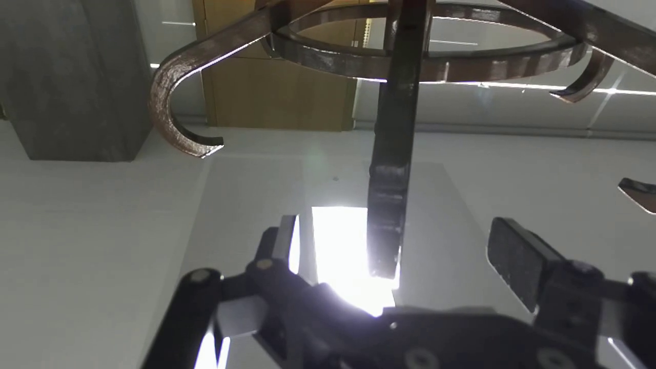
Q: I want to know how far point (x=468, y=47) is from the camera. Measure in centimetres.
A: Roughly 246 cm from the viewpoint.
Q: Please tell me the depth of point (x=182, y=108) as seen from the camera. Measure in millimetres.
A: 2536 mm, roughly.
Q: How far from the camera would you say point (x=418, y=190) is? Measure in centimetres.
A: Estimated at 142 cm.
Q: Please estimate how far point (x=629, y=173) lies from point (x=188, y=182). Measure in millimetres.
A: Approximately 3029 mm.
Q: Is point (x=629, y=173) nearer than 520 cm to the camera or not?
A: yes
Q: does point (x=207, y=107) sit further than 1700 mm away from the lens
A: yes
